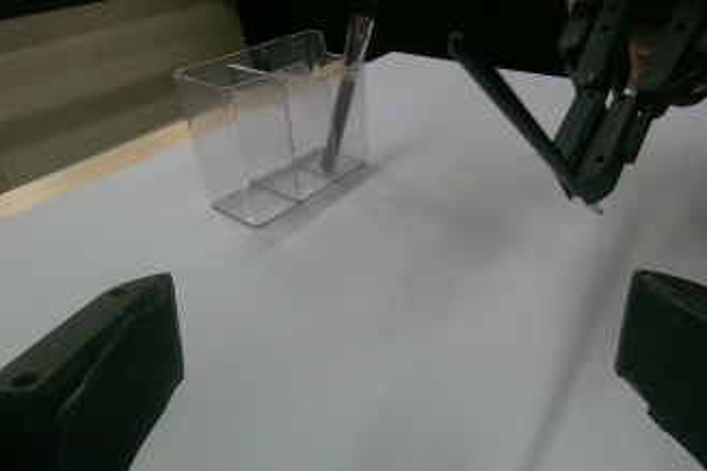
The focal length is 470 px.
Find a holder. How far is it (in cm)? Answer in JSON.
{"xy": [271, 128], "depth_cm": 30.5}
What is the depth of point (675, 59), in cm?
18.0
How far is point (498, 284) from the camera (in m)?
0.275
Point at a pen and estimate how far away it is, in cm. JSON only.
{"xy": [338, 117], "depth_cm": 34.8}
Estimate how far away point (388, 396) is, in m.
0.217
